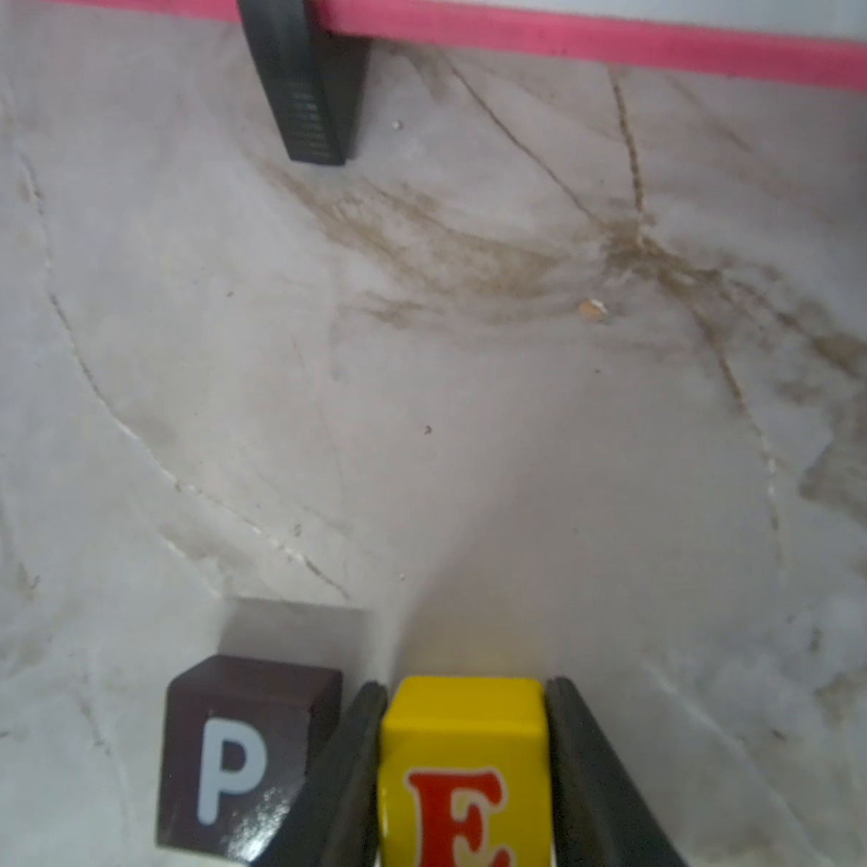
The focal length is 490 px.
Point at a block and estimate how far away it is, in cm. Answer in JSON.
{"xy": [465, 732], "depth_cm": 7.9}
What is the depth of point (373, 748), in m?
0.079
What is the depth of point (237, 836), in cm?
9.0
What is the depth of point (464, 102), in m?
0.108
